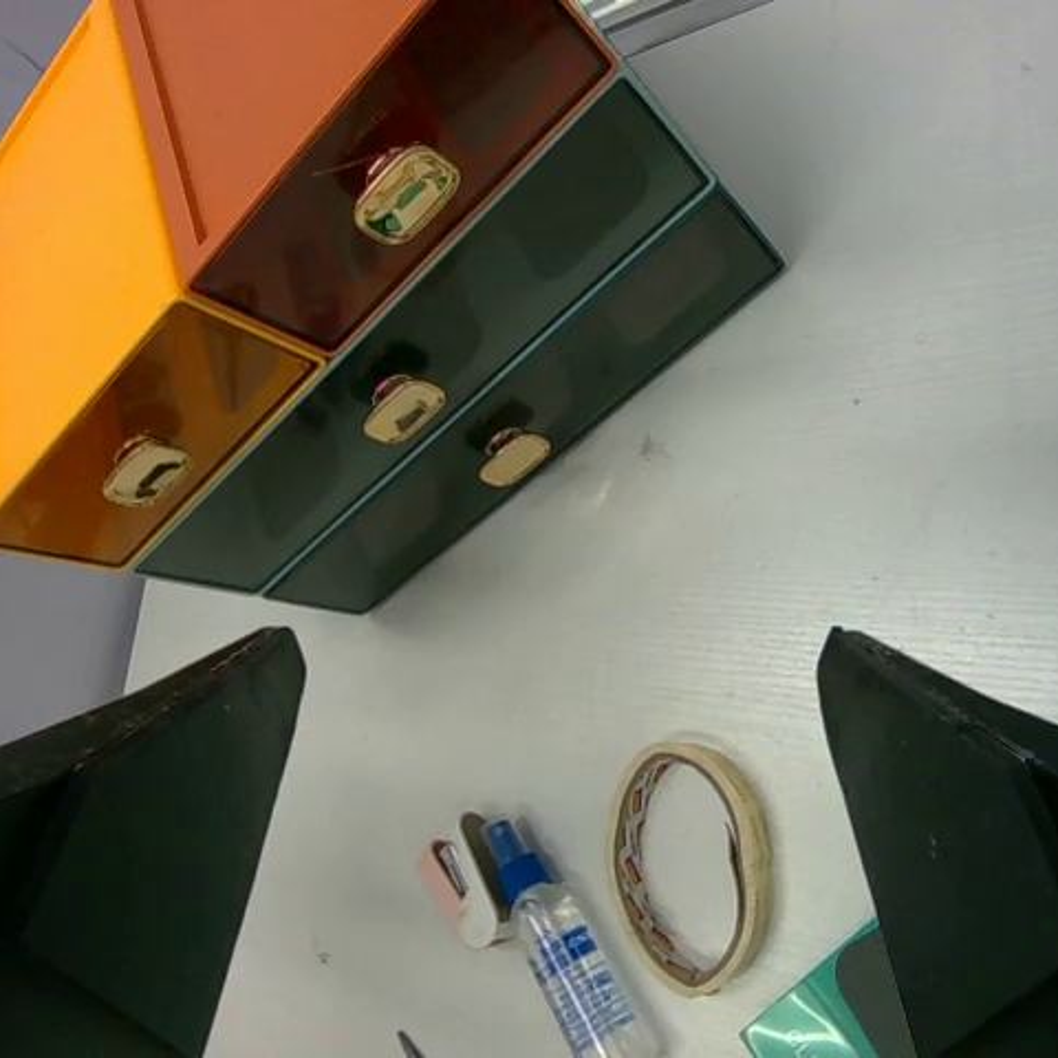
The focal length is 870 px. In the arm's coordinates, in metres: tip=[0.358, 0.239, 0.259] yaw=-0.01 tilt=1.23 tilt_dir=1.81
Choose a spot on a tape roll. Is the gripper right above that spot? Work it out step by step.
Tape roll: pixel (750, 849)
Going straight down, the gripper lands at: (931, 725)
Gap right in the image: about -0.077 m
Gap up in the image: about -0.050 m
Image right, in the arm's axes = (cos(yaw), sin(yaw)) = (cos(-0.01), sin(-0.01)) = (1.000, -0.010)
Image up, in the arm's axes = (-sin(yaw), cos(yaw)) = (0.010, 1.000)
Move = gap right * image right + gap up * image up = -0.077 * (1.000, -0.010) + (-0.050) * (0.010, 1.000) = (-0.077, -0.049) m
Goal = tip + move = (0.358, 0.239) + (-0.077, -0.049) = (0.281, 0.190) m
Length of the move = sqrt((-0.077)^2 + (-0.049)^2) = 0.091 m
Lined up (within 0.02 m)? 0.091 >= 0.02, so no
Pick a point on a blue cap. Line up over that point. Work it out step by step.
Blue cap: pixel (521, 869)
Going straight down, the gripper lands at: (931, 725)
Gap right in the image: about -0.193 m
Gap up in the image: about -0.062 m
Image right, in the arm's axes = (cos(yaw), sin(yaw)) = (cos(-0.01), sin(-0.01)) = (1.000, -0.010)
Image up, in the arm's axes = (-sin(yaw), cos(yaw)) = (0.010, 1.000)
Move = gap right * image right + gap up * image up = -0.193 * (1.000, -0.010) + (-0.062) * (0.010, 1.000) = (-0.194, -0.060) m
Goal = tip + move = (0.358, 0.239) + (-0.194, -0.060) = (0.164, 0.179) m
Length of the move = sqrt((-0.194)^2 + (-0.060)^2) = 0.203 m
Already lined up (within 0.02 m)? 0.203 >= 0.02, so no
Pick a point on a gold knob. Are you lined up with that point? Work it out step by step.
Gold knob: pixel (413, 181)
Going straight down, the gripper lands at: (931, 725)
Gap right in the image: about -0.108 m
Gap up in the image: about 0.185 m
Image right, in the arm's axes = (cos(yaw), sin(yaw)) = (cos(-0.01), sin(-0.01)) = (1.000, -0.010)
Image up, in the arm's axes = (-sin(yaw), cos(yaw)) = (0.010, 1.000)
Move = gap right * image right + gap up * image up = -0.108 * (1.000, -0.010) + 0.185 * (0.010, 1.000) = (-0.106, 0.186) m
Goal = tip + move = (0.358, 0.239) + (-0.106, 0.186) = (0.252, 0.425) m
Length of the move = sqrt((-0.106)^2 + 0.186^2) = 0.214 m
Lined up (within 0.02 m)? 0.214 >= 0.02, so no
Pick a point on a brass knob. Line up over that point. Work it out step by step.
Brass knob: pixel (408, 402)
Going straight down, the gripper lands at: (931, 725)
Gap right in the image: about -0.182 m
Gap up in the image: about 0.147 m
Image right, in the arm's axes = (cos(yaw), sin(yaw)) = (cos(-0.01), sin(-0.01)) = (1.000, -0.010)
Image up, in the arm's axes = (-sin(yaw), cos(yaw)) = (0.010, 1.000)
Move = gap right * image right + gap up * image up = -0.182 * (1.000, -0.010) + 0.147 * (0.010, 1.000) = (-0.181, 0.149) m
Goal = tip + move = (0.358, 0.239) + (-0.181, 0.149) = (0.177, 0.388) m
Length of the move = sqrt((-0.181)^2 + 0.149^2) = 0.234 m
Already lined up (within 0.02 m)? 0.234 >= 0.02, so no
